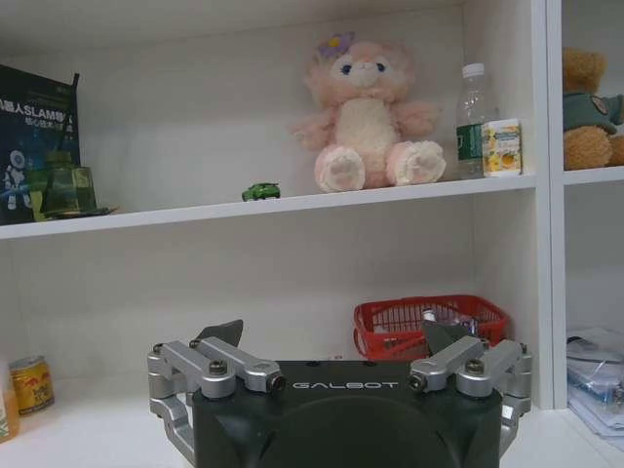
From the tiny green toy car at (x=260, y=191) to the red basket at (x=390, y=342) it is 12.5 in.
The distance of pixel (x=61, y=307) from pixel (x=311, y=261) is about 21.6 in.
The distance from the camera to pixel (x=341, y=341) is 31.6 in.
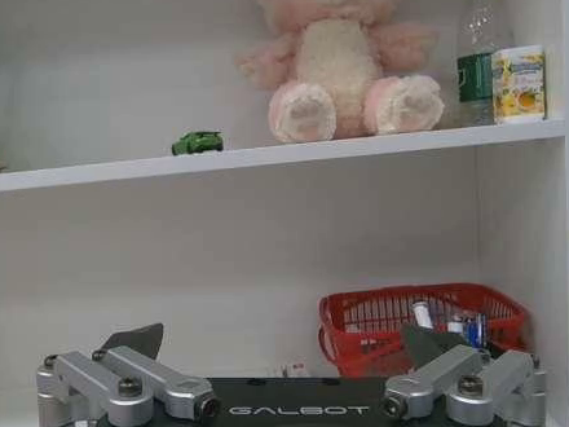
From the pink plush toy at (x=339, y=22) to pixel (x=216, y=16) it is 8.2 in.
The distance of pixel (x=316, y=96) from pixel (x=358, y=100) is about 3.7 in.
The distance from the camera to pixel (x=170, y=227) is 30.5 in.
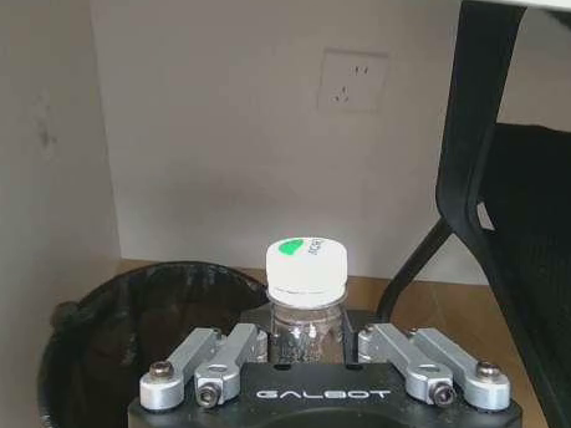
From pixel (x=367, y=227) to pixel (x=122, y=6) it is 20.5 in.
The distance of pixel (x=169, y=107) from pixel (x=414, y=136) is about 14.9 in.
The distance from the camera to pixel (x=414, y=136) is 30.0 in.
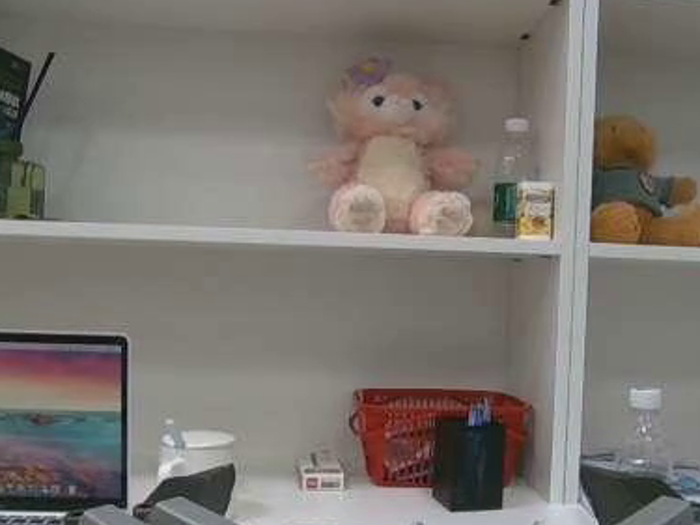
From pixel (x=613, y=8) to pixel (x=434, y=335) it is 21.4 in.
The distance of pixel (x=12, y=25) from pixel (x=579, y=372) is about 38.6 in.
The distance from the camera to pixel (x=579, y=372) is 37.1 in.
